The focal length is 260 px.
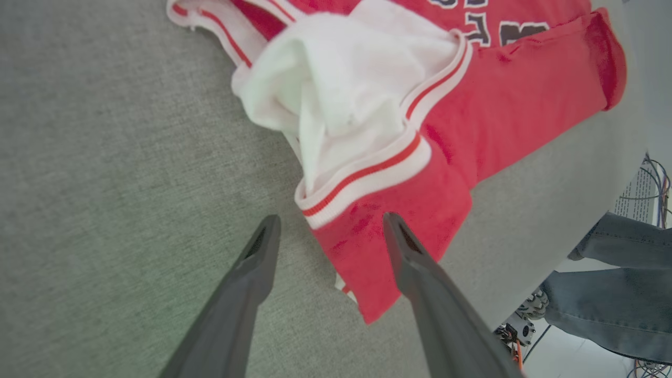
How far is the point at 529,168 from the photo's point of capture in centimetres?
22.1

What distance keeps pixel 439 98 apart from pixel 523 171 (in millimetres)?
133

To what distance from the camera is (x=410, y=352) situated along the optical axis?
6.96 inches

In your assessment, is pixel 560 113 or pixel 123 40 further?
pixel 560 113

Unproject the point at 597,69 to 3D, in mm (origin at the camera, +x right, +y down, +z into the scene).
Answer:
(283, -119, 264)

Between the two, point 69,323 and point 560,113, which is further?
point 560,113

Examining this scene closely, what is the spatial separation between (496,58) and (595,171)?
23.0 cm

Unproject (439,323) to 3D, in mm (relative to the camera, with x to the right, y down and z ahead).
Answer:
(26, 34, 62)

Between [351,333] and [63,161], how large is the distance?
6.34 inches

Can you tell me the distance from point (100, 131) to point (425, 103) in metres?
0.15

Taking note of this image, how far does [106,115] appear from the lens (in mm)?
104

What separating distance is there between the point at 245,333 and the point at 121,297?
7.4cm

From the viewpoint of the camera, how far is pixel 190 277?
0.373ft

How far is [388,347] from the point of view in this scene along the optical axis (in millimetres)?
166

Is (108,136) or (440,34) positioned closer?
(108,136)

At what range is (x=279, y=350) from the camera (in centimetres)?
13.2

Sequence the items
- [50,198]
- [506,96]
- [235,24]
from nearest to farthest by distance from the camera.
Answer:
[50,198] → [235,24] → [506,96]

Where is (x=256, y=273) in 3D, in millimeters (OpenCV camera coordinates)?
(-23, 27, 77)

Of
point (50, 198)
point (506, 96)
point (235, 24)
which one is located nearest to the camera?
point (50, 198)

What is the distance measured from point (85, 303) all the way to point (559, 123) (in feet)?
1.14

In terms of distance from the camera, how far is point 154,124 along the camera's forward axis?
110 mm

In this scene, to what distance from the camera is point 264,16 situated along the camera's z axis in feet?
0.41

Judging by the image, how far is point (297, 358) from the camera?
13.7 centimetres
